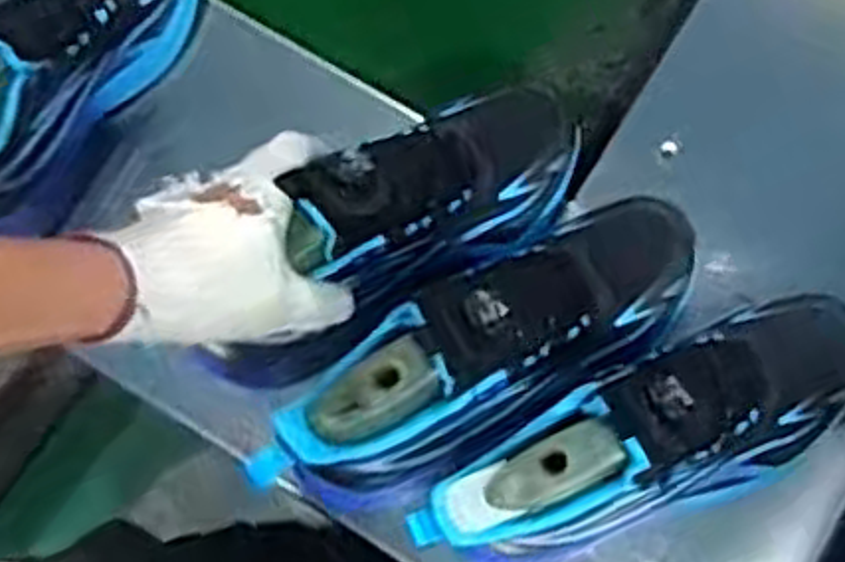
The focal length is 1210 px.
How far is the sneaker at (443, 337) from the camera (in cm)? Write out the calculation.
Edge pixels: (259, 483), (685, 215)
Actual span across the view: about 27.8 cm
Span in the image = sqrt((685 - 259)^2 + (483 - 215)^2) = 503 px
Depth = focal length * actual span / span in the image = 1210 * 27.8 / 503 = 66.9 cm
